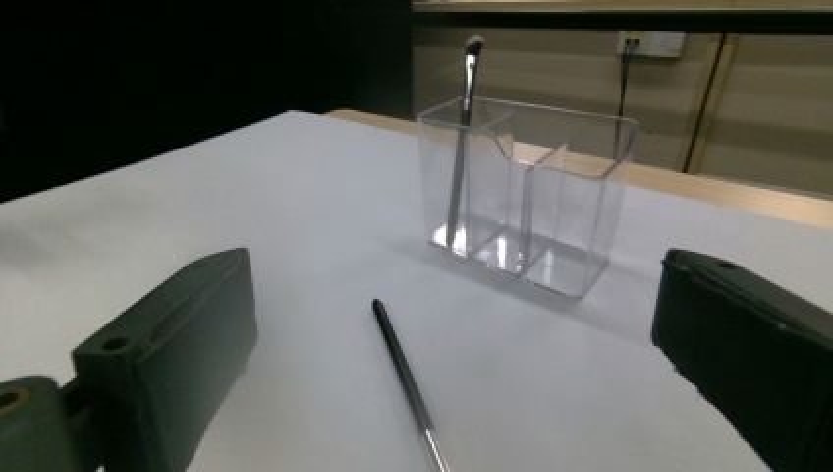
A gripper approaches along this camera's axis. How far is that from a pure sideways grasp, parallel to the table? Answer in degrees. 32
